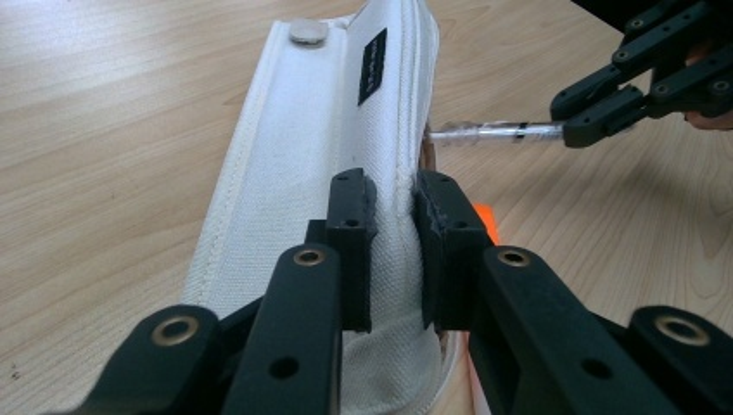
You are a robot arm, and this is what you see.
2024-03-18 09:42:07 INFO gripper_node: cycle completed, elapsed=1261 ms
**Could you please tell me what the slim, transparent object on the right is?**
It appears to be a clear pen.

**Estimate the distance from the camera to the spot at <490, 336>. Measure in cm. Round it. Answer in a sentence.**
The z-distance from the camera to the spot at <490, 336> is 8 cm.

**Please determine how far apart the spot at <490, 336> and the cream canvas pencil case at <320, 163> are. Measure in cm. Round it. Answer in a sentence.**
The cream canvas pencil case at <320, 163> lies at a distance from the spot at <490, 336> of about 14 cm.

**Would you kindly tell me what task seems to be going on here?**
Putting a pen into, or taking it out of, a pouch

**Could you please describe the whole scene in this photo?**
A black gripper in the foreground is holding a cream fabric pouch on a light wood-grain surface. On the right, a second black gripper holds a clear pen-like object with its end against the pouch. A bit of something orange also shows beside the pouch.

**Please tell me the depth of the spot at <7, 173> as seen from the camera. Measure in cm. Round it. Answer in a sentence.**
The distance between the camera and the spot at <7, 173> comes out to 17 cm.

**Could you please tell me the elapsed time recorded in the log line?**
1261 ms

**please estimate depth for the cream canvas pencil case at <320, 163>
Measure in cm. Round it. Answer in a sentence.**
The camera is separated from the cream canvas pencil case at <320, 163> by 20 cm.

